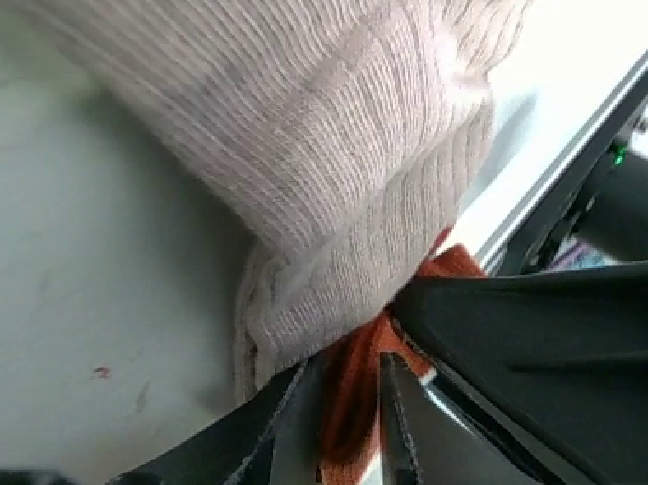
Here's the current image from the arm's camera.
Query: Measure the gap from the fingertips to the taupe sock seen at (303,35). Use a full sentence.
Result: The distance separating the taupe sock seen at (303,35) from the fingertips is 8.5 centimeters.
